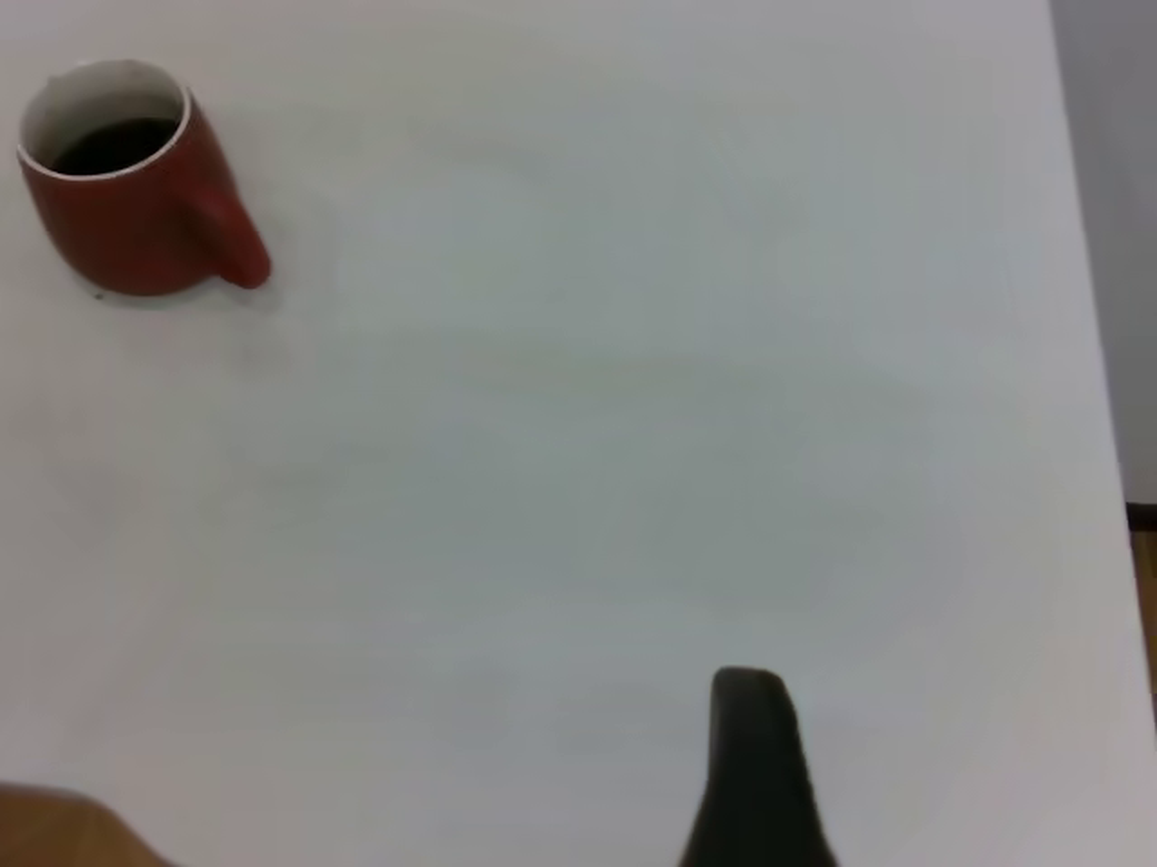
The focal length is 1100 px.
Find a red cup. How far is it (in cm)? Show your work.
Location: (127, 206)
Edges: (45, 231), (222, 153)
Apparent size = sqrt((222 - 45)**2 + (231 - 153)**2) = 193 px
Actual size ~ 9.4 cm
Distance from the camera = focal length * actual size / apparent size = 1100 * 9.4 / 193 = 53.6 cm
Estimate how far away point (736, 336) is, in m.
0.58
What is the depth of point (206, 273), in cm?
57.8
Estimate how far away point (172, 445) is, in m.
0.54
